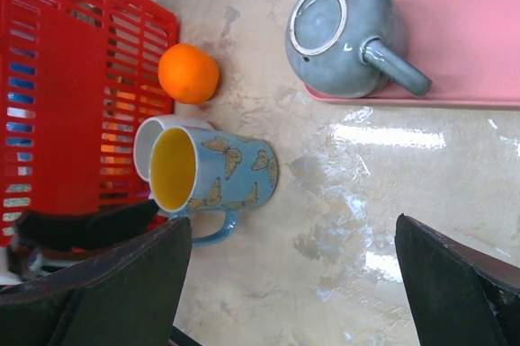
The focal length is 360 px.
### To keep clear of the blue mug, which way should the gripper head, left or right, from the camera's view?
right

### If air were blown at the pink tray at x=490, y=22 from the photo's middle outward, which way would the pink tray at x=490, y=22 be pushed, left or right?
right

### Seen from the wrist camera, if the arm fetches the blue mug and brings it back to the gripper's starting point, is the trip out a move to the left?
yes

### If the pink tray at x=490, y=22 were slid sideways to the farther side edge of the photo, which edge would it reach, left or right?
left

